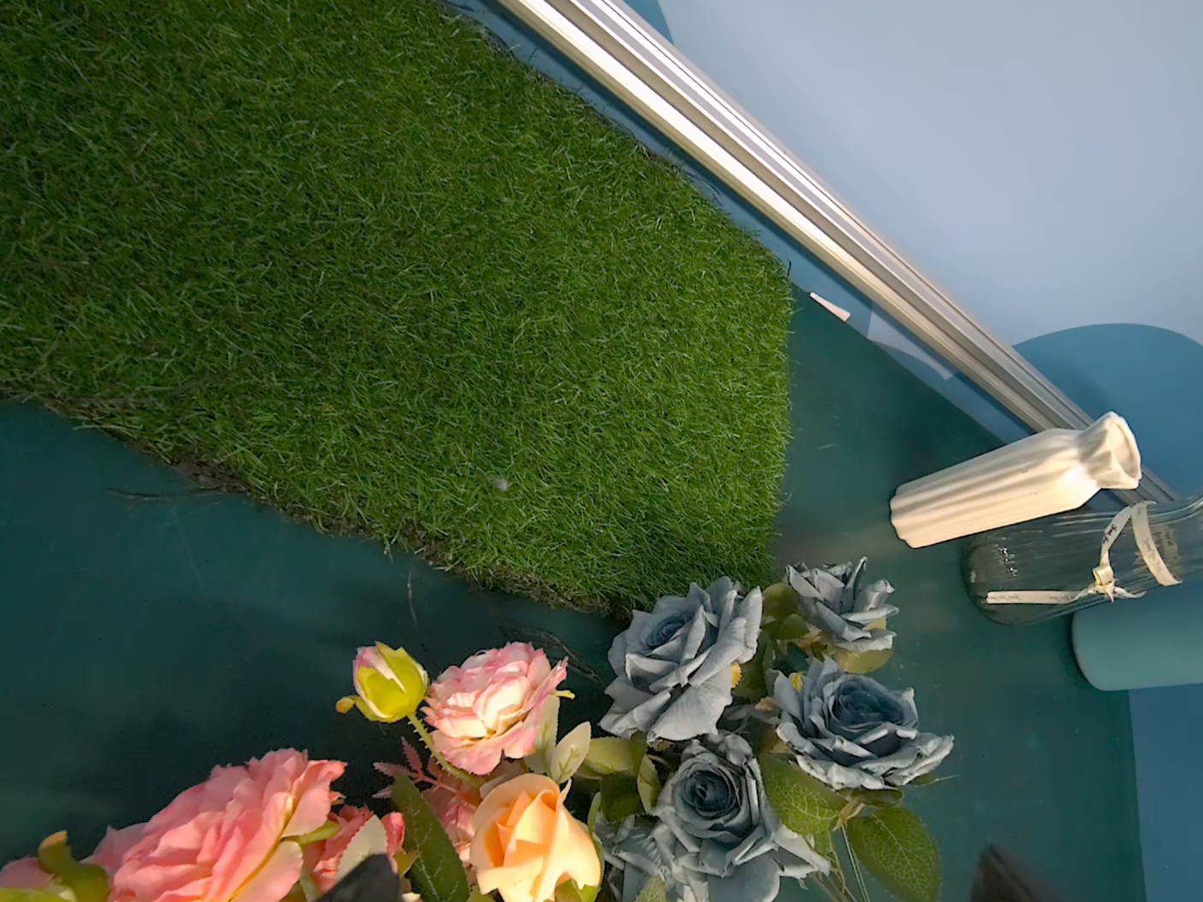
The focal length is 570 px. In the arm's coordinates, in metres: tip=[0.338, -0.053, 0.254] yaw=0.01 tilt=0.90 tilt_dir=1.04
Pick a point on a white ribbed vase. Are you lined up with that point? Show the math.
White ribbed vase: at (1035, 478)
Where the gripper would land, going straight down: (450, 768)
Offset right in the picture ≈ 0.374 m
Offset up in the picture ≈ 0.172 m
Picture right, in the arm's axes = (cos(yaw), sin(yaw)) = (cos(0.01), sin(0.01)) = (1.000, 0.010)
Picture up, in the arm's axes = (-sin(yaw), cos(yaw)) = (-0.010, 1.000)
Move = offset right * picture right + offset up * picture up = 0.374 * (1.000, 0.010) + 0.172 * (-0.010, 1.000) = (0.372, 0.176) m
Target = tip + move = (0.338, -0.053) + (0.372, 0.176) = (0.710, 0.123) m
Length of the move = sqrt(0.372^2 + 0.176^2) = 0.412 m
Lined up (within 0.02 m)? 0.412 >= 0.02, so no
